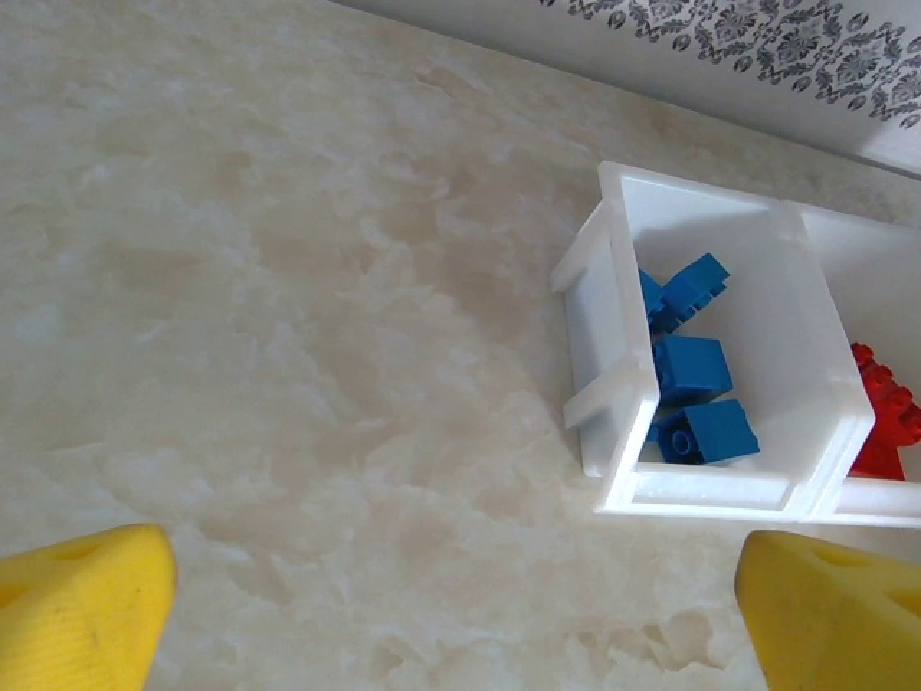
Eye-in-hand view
### distance from fingertips to the blue lego located at (692, 370) in inches?
roughly 10.3 in

